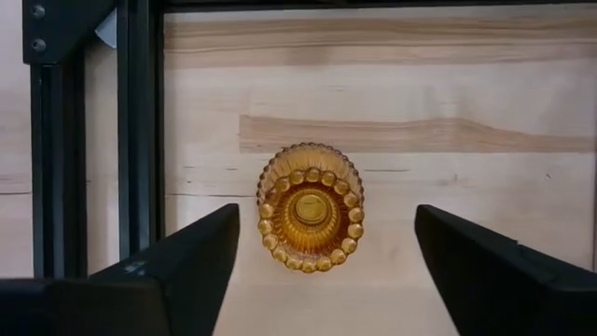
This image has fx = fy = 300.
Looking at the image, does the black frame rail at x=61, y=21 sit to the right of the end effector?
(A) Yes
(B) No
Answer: (B)
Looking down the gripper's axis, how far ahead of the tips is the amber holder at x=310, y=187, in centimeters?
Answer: 0.8 centimeters.
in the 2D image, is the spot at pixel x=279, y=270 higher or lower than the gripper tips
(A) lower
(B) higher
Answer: (A)
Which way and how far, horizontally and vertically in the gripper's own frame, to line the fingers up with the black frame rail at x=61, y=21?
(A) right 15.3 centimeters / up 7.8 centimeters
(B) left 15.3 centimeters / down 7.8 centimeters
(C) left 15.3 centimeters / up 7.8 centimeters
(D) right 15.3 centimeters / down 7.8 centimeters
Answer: (C)
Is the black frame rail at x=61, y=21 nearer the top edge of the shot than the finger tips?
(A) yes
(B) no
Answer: (A)
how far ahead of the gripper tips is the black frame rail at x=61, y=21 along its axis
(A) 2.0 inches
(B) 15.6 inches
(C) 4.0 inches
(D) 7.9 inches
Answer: (C)
